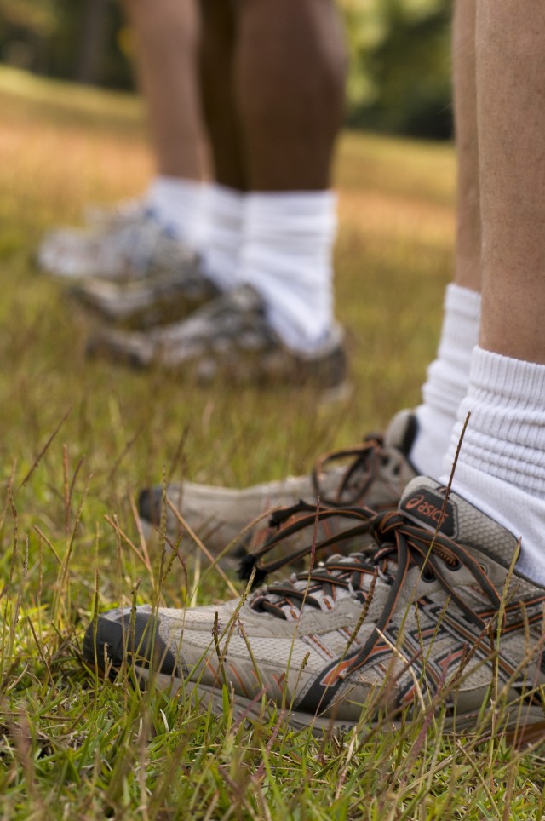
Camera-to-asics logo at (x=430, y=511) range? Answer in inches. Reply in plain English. The asics logo at (x=430, y=511) lies at roughly 32.6 inches from the camera.
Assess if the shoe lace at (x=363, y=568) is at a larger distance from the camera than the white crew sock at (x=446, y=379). no
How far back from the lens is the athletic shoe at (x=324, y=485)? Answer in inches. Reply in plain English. The athletic shoe at (x=324, y=485) lies at roughly 39.9 inches from the camera.
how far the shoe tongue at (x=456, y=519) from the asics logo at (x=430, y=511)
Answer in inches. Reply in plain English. A string stretched from the shoe tongue at (x=456, y=519) to the asics logo at (x=430, y=511) would measure 0.6 inches.
